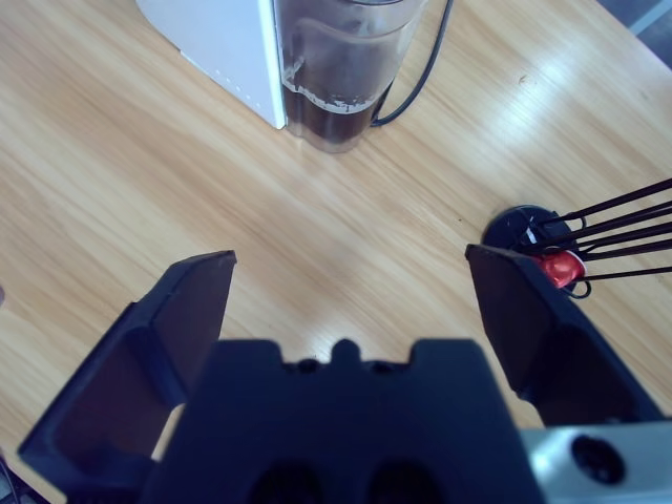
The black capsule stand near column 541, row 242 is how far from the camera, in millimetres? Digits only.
303
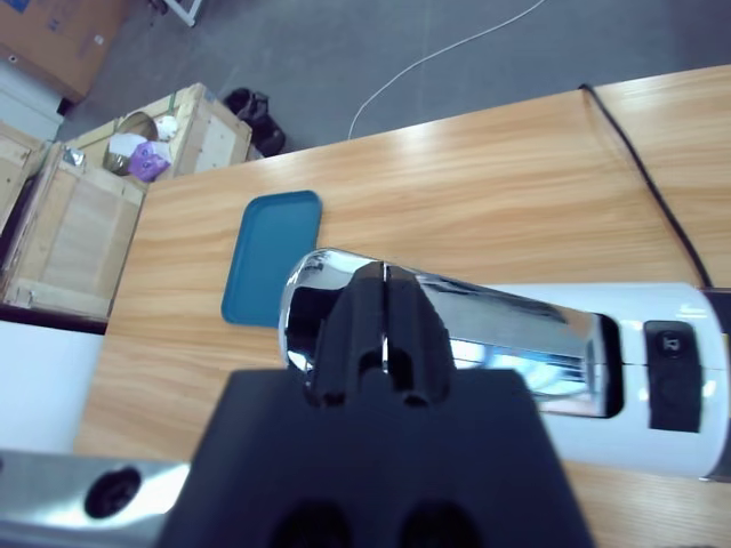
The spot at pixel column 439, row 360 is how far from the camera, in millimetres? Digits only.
76
